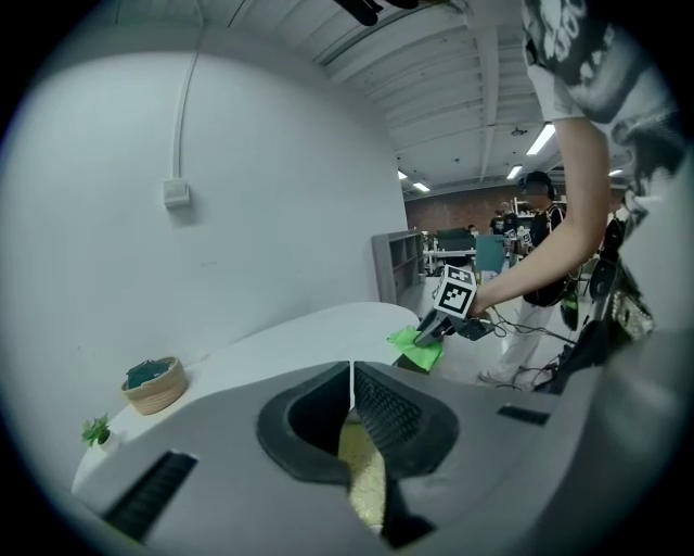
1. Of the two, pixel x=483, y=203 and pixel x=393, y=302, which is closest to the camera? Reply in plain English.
Comparing how far pixel x=483, y=203 and pixel x=393, y=302 are from the camera, the nearer is pixel x=393, y=302.
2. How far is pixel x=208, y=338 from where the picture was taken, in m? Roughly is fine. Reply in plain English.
The estimated depth of pixel x=208, y=338 from the camera is 0.5 metres.
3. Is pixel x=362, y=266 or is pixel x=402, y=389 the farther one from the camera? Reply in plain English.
In terms of distance to the camera, between pixel x=362, y=266 and pixel x=402, y=389 the larger belongs to pixel x=362, y=266.
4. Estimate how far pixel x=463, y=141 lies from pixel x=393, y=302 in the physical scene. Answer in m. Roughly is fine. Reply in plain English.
The distance from pixel x=393, y=302 to pixel x=463, y=141 is 3.5 metres.
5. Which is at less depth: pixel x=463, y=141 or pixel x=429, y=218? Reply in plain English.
Between pixel x=463, y=141 and pixel x=429, y=218, the one more in the foreground is pixel x=463, y=141.
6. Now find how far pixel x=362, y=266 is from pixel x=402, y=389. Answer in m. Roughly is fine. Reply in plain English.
The actual distance between pixel x=402, y=389 and pixel x=362, y=266 is close to 1.1 metres.
